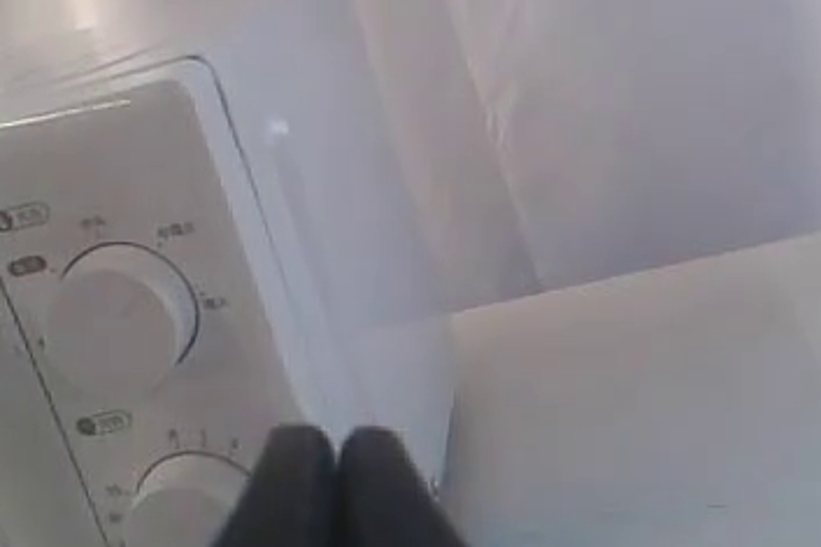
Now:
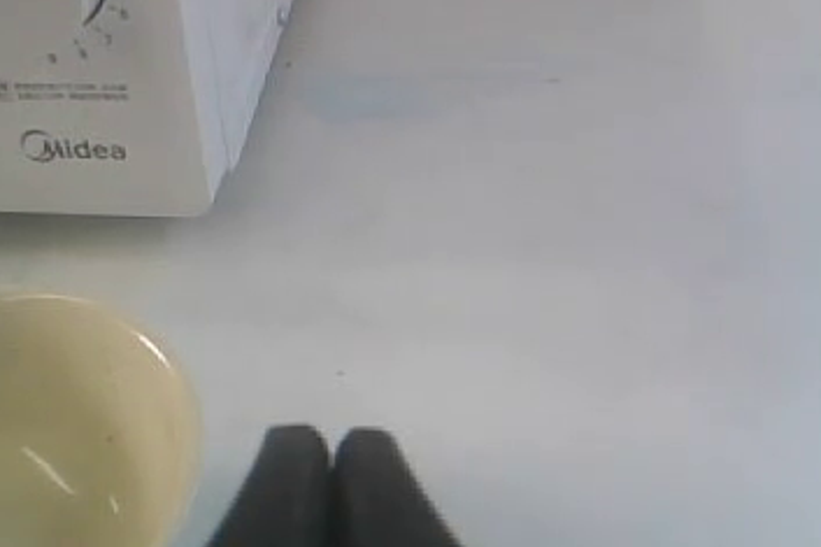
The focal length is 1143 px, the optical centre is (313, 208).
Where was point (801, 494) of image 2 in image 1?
out of view
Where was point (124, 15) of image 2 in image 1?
hidden
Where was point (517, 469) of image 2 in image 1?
out of view
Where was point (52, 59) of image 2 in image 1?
out of view
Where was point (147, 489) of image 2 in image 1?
out of view
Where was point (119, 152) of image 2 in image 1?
out of view
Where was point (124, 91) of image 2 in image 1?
out of view
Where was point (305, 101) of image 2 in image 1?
out of view
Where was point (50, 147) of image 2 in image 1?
out of view
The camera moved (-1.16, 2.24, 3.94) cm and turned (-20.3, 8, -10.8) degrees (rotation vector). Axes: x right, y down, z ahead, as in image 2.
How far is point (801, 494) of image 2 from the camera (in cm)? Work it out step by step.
Same point in image 1: out of view, so can't triangulate
Estimated depth ≈ 30.7 cm
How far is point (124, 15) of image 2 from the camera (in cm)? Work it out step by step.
Same point in image 1: hidden, so can't triangulate
Estimated depth ≈ 33.6 cm
